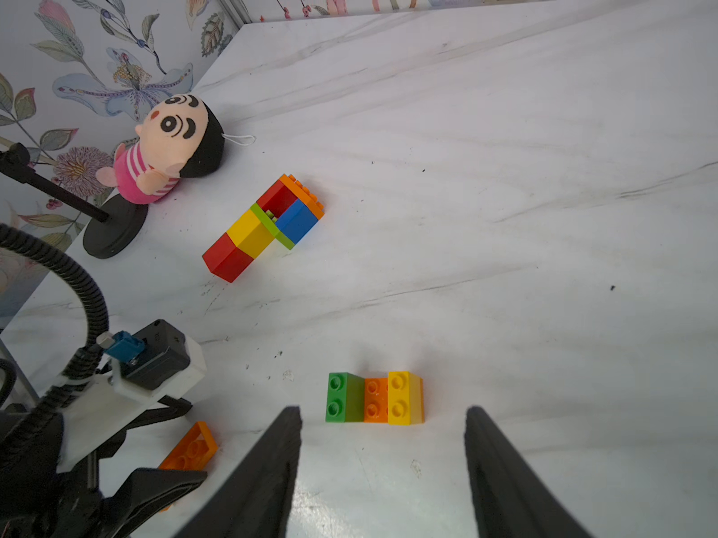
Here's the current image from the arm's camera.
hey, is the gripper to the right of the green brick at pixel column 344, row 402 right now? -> Yep
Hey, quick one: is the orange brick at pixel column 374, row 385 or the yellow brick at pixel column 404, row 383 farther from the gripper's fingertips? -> The orange brick
